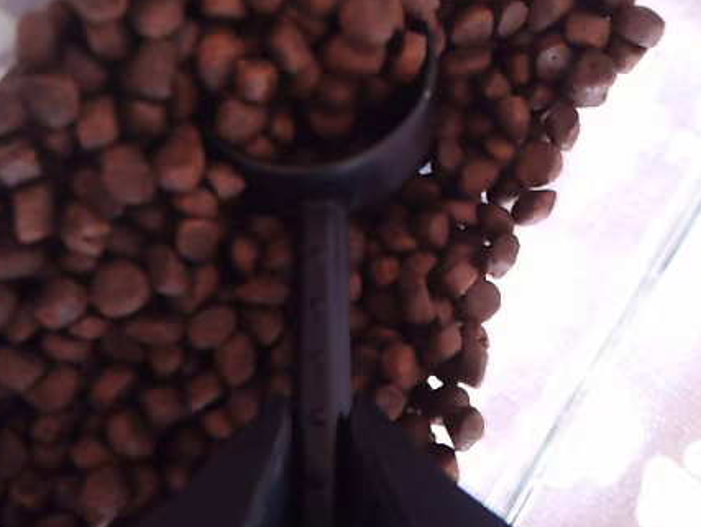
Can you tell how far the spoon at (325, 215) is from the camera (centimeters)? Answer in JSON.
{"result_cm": 13.2}
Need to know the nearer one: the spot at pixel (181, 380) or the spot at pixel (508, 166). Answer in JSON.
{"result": "spot at pixel (181, 380)"}
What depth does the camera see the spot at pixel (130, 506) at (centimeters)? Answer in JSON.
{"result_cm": 13.0}
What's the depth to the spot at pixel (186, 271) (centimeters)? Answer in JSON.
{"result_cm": 13.0}
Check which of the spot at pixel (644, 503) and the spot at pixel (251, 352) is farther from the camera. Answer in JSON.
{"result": "spot at pixel (644, 503)"}
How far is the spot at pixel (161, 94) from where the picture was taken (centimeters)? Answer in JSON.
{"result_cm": 12.1}
